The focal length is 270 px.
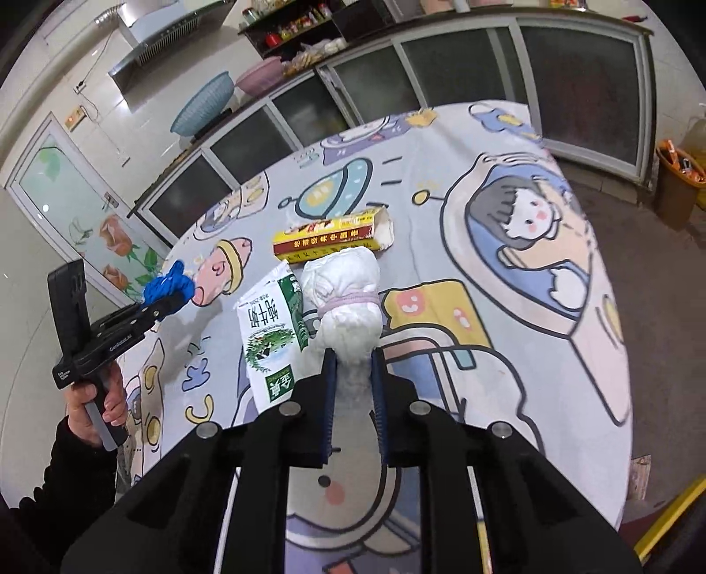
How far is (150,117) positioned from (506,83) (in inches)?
85.00

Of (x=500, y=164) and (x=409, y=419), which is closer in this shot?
(x=409, y=419)

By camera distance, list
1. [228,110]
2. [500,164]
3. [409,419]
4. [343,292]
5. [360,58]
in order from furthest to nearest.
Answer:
1. [228,110]
2. [360,58]
3. [500,164]
4. [343,292]
5. [409,419]

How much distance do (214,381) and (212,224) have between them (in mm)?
430

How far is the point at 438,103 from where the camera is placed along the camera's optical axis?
1030 millimetres

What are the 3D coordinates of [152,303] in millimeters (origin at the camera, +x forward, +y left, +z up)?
(226, 208, -17)

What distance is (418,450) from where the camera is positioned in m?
0.064

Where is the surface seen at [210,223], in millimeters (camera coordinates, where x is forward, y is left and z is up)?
(575, 343, 152)

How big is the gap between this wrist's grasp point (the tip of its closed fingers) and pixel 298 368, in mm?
94

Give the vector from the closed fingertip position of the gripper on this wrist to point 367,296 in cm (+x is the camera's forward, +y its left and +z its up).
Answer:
(0.1, -0.6, 3.2)

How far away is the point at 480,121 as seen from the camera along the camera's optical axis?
339 millimetres

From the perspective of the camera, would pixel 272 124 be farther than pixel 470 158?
Yes

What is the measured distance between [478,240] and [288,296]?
0.188 metres

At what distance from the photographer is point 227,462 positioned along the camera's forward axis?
0.205ft

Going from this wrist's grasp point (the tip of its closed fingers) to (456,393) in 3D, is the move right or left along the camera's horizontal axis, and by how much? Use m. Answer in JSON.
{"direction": "right", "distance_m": 0.068}

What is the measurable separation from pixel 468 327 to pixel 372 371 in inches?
4.21

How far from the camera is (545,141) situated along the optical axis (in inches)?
30.74

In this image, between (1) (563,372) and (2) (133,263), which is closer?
(1) (563,372)

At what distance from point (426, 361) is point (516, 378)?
6.6 centimetres

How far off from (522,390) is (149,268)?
94.01 inches

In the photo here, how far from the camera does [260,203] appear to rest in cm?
49.2

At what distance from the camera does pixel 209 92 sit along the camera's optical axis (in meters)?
1.104

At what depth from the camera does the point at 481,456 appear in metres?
0.061

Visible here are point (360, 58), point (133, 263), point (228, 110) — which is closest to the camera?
point (360, 58)

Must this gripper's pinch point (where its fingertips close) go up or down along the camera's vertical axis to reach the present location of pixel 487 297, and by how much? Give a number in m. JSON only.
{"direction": "up", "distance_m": 0.028}

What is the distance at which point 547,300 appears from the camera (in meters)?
0.161

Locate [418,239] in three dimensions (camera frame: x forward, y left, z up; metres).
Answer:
(0.255, -0.063, 0.046)
